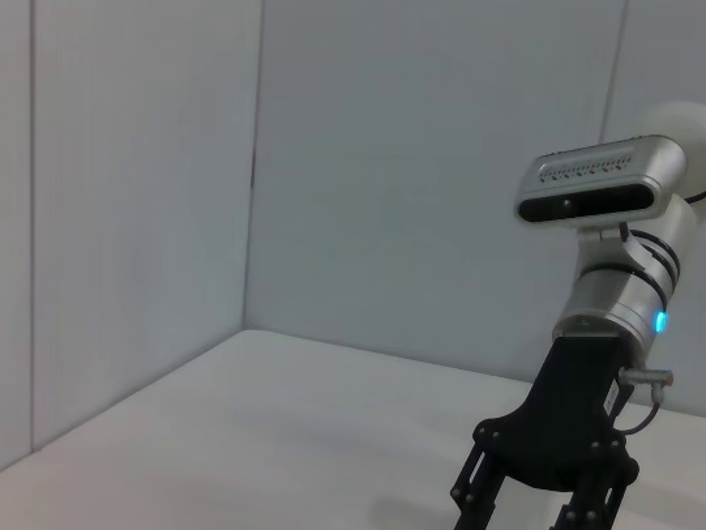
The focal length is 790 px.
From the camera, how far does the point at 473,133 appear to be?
903mm

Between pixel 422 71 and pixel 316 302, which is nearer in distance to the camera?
pixel 422 71

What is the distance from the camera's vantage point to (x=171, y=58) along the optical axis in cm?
77.2

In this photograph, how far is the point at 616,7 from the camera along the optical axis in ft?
2.726

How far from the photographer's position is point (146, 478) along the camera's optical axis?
643 mm

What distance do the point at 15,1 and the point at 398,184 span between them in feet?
1.586

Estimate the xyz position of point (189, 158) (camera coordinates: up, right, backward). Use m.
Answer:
(0.112, -0.171, -0.837)

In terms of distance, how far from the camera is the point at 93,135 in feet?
2.217

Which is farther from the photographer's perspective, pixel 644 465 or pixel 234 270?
pixel 234 270

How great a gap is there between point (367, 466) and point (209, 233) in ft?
1.141

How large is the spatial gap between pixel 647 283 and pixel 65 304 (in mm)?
463

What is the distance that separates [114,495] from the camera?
0.613 m

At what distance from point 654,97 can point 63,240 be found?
1.965 feet

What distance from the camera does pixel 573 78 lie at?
33.82 inches

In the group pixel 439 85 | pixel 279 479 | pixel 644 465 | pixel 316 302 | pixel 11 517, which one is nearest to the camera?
pixel 11 517

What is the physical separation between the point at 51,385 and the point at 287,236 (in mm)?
392

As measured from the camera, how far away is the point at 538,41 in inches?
33.94

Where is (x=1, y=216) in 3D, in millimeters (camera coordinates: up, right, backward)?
(36, -258, -589)

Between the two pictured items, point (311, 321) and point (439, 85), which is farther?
point (311, 321)

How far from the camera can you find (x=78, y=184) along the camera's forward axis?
66.7cm

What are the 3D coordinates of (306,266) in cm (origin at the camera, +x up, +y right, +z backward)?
(-0.2, -5.9, -100.1)

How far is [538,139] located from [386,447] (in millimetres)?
381

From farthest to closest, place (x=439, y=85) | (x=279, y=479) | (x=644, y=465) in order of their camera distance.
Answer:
(x=439, y=85), (x=644, y=465), (x=279, y=479)
